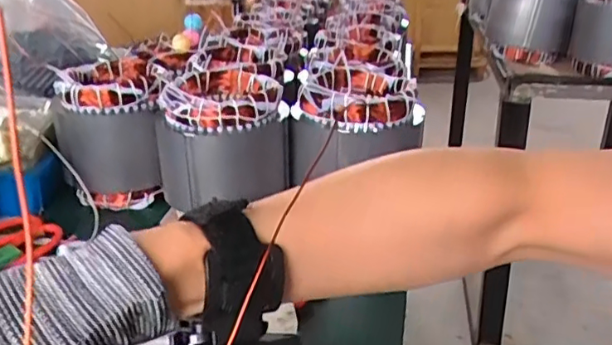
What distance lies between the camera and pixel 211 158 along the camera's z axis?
2.023 ft

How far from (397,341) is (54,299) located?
0.852ft

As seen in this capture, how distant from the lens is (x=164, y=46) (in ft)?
3.087

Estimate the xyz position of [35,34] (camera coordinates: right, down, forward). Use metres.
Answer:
(-0.369, -0.188, 0.787)

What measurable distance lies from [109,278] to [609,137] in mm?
1500

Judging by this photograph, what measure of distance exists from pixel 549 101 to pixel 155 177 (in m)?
0.772

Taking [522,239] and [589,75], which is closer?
[522,239]

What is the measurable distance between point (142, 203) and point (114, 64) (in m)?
0.186

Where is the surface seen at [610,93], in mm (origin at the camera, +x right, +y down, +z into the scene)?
(562, -146, 1066)

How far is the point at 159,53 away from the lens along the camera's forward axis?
3.118 ft

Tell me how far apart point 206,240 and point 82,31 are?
0.694m

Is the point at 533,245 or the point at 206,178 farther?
the point at 206,178

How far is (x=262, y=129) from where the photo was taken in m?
0.626

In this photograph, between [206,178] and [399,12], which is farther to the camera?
[399,12]

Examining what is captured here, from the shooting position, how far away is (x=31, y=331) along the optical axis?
0.667ft

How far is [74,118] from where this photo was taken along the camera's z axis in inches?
26.41

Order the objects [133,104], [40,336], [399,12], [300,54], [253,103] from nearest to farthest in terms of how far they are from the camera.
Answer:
[40,336] < [253,103] < [133,104] < [300,54] < [399,12]

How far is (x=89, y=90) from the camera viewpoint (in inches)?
25.99

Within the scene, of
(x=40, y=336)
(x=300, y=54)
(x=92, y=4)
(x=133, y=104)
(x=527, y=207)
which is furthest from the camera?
(x=92, y=4)

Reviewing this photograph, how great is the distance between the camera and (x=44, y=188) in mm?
711

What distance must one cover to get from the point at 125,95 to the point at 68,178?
0.137 metres

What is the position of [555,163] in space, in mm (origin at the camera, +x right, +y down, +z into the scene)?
(132, -5, 305)

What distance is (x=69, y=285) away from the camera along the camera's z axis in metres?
0.216
